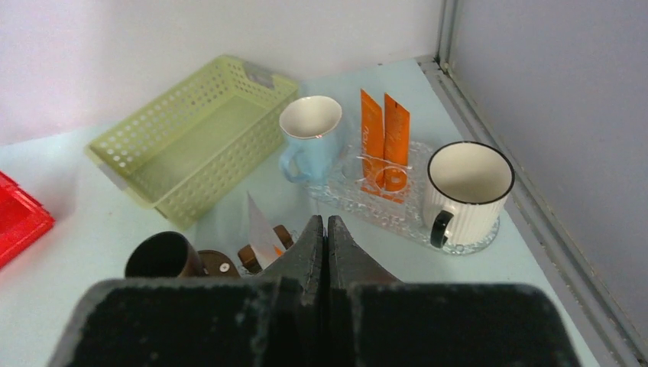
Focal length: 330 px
**Planning a pinch grasp on the light blue mug at (311,116): how wide is it? A rough figure will do.**
7 centimetres

**Determine the physical width of the white ribbed mug at (471,176). A rough figure will do.**
8 centimetres

**Estimate the physical length of the white ribbed mug at (471,176) from the picture. A rough figure will do.**
12 centimetres

**distance from camera to the yellow basket at (176,154)? A rough figure will do.**
58 centimetres

